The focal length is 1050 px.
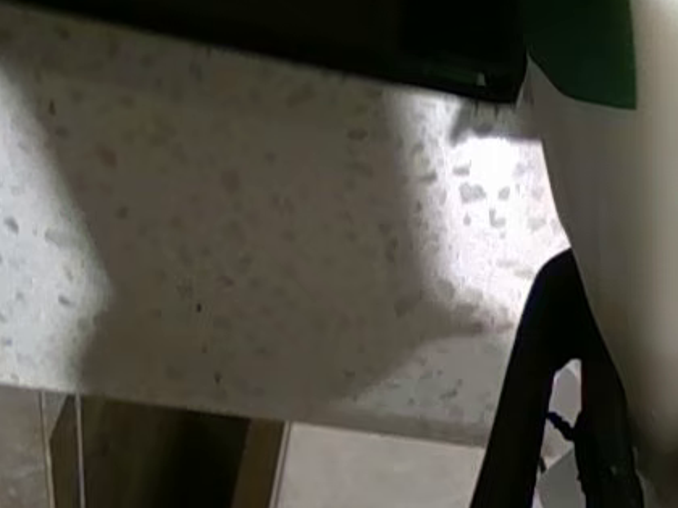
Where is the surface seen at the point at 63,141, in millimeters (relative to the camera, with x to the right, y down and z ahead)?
(-48, -20, 208)

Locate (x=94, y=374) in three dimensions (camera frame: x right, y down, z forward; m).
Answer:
(-0.052, 0.027, 0.247)

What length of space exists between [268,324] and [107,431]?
628 millimetres

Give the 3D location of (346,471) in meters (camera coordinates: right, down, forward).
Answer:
(0.014, 0.315, 1.533)

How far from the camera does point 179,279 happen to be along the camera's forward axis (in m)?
0.228

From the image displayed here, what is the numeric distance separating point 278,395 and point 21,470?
482 millimetres

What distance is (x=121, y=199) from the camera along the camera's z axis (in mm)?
216

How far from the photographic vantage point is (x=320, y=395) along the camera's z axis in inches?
9.66

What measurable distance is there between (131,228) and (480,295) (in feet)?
0.232

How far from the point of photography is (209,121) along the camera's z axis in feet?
0.667

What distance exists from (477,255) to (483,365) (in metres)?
0.031

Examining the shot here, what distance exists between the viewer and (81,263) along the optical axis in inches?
8.91

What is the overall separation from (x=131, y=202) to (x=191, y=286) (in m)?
0.022

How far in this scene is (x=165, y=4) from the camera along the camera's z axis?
13.8cm

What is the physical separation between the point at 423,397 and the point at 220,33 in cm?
12.5

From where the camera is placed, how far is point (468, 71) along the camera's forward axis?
0.454 ft

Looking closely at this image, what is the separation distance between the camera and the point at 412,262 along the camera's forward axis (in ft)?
0.725

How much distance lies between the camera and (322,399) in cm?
24.6
